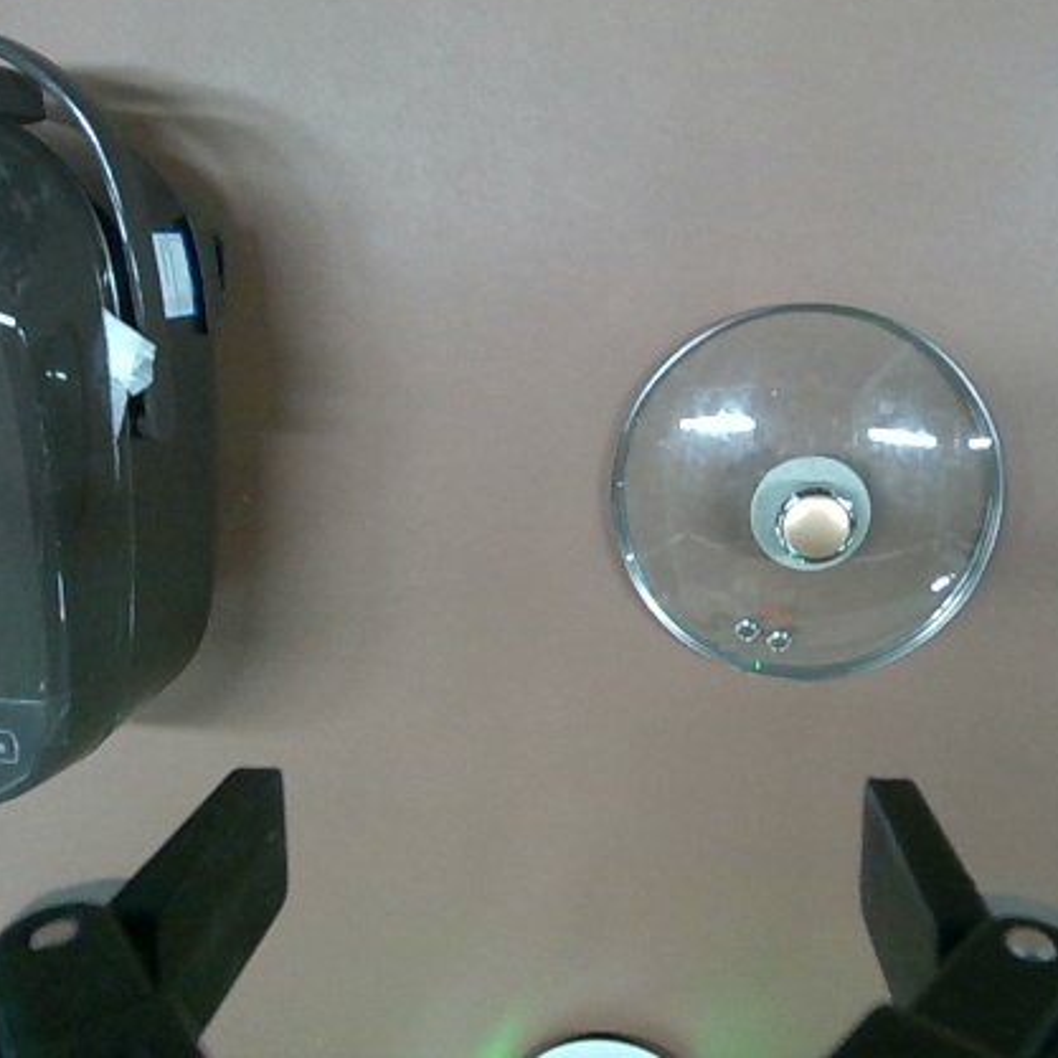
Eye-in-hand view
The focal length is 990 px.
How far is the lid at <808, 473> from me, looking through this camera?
approximately 57.6 centimeters

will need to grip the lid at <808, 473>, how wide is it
approximately 24.0 centimeters

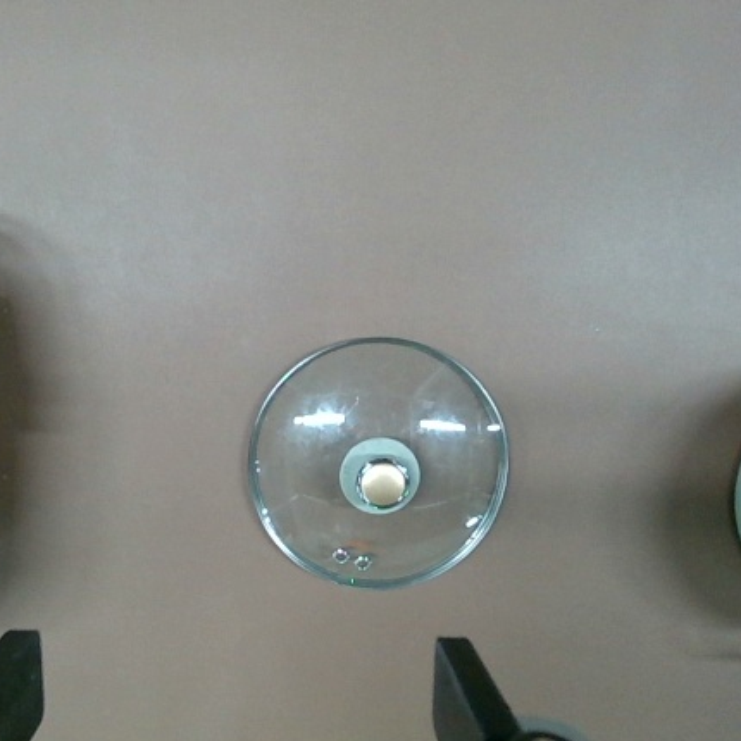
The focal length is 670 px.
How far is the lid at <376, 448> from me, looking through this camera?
approximately 59.0 centimeters

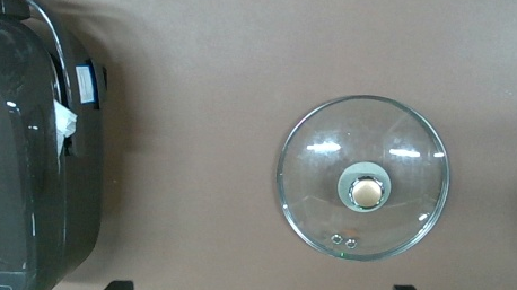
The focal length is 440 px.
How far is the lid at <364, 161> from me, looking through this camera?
approximately 60.8 centimeters

